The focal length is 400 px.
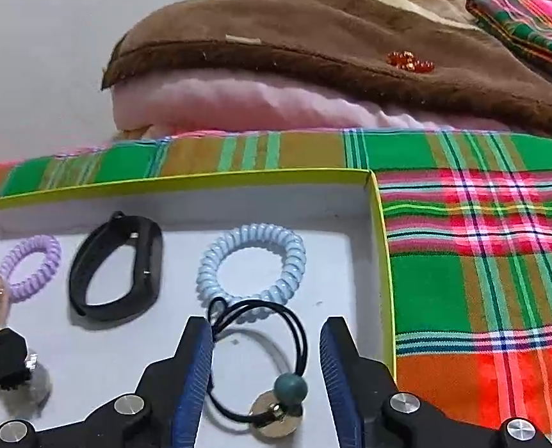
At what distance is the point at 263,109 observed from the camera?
0.38 m

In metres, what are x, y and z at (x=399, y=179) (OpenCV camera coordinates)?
(0.074, -0.027, 0.227)

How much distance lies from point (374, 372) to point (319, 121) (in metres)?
0.30

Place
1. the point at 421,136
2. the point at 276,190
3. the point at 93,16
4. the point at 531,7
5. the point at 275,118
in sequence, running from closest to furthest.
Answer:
the point at 276,190 → the point at 421,136 → the point at 275,118 → the point at 531,7 → the point at 93,16

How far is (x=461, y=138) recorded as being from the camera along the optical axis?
9.68 inches

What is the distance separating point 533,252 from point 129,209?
23.3cm

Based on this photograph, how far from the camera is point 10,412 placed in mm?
156

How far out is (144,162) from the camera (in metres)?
0.28

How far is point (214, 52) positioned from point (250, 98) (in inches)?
2.66

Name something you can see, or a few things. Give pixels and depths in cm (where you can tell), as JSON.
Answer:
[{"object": "plaid cloth", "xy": [510, 262], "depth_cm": 17.6}, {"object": "teal bead", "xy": [291, 390], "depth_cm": 14.0}, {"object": "pale blue coil tie", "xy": [255, 262]}, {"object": "lilac coil hair tie", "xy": [31, 262]}, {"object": "black band", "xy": [116, 269]}]

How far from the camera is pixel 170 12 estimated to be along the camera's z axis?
46.1cm

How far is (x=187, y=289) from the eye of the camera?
0.646 ft

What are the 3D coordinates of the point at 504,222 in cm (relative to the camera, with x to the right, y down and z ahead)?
(12.7, -0.1, 19.4)

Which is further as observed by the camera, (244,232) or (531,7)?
(531,7)

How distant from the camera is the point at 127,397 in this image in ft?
0.25

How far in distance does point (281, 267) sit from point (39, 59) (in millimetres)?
1032

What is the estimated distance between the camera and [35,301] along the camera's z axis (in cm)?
20.6

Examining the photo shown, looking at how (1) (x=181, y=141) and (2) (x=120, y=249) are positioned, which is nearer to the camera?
(2) (x=120, y=249)
